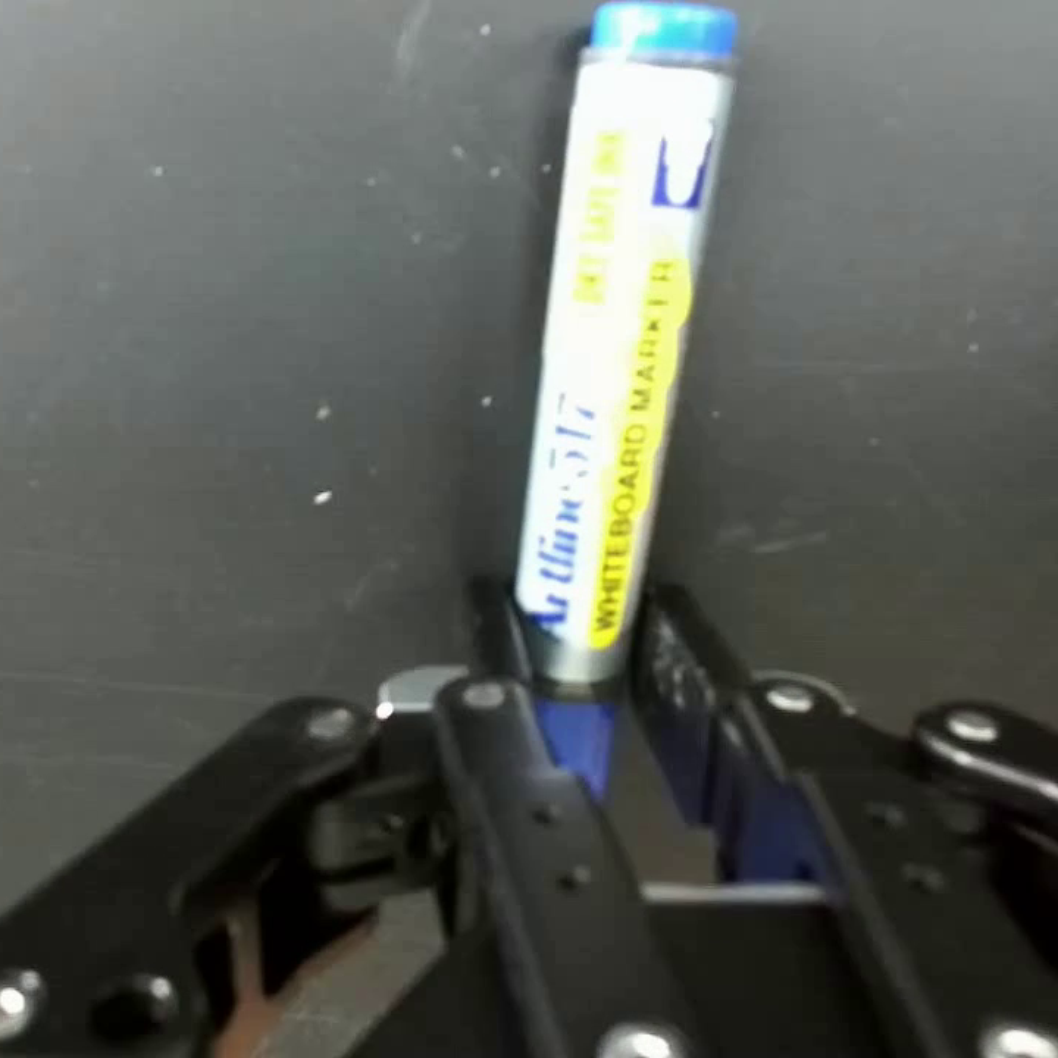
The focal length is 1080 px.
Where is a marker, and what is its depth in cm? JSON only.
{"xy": [656, 56], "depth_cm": 12.9}
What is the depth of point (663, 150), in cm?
13.2
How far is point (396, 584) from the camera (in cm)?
16.9
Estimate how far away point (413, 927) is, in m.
0.196
